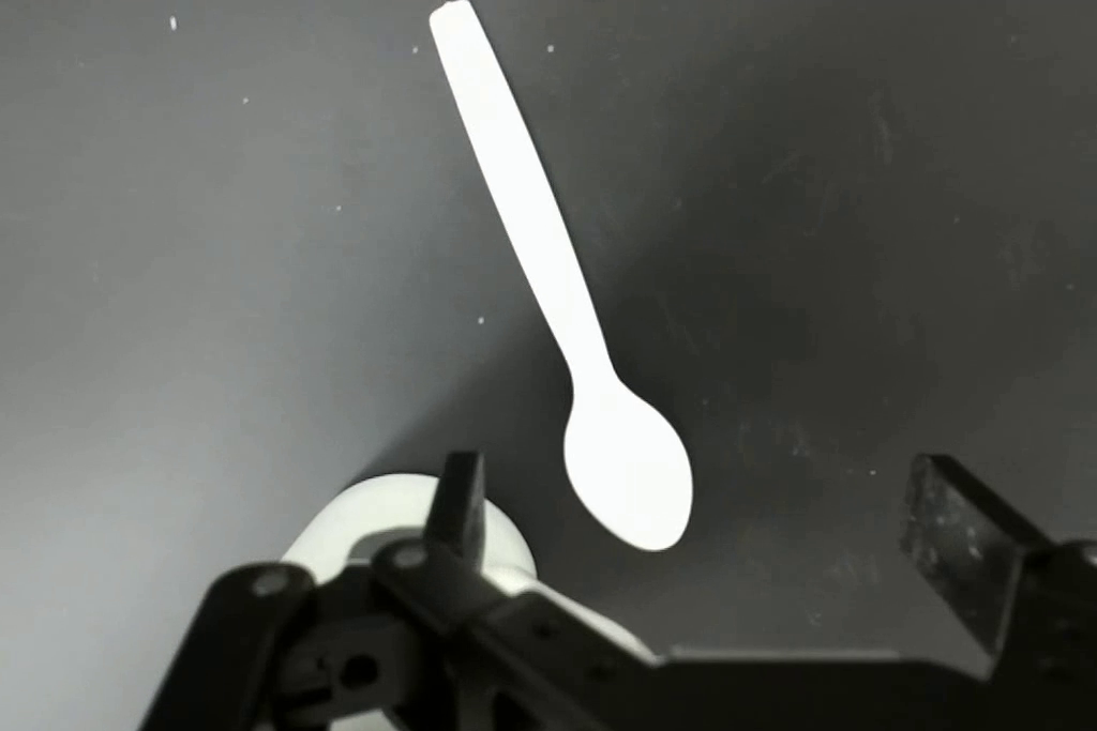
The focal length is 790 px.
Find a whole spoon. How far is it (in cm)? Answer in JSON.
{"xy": [532, 225], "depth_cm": 18.8}
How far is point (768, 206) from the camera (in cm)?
18.1
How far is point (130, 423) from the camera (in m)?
0.22
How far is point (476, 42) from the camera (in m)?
0.17
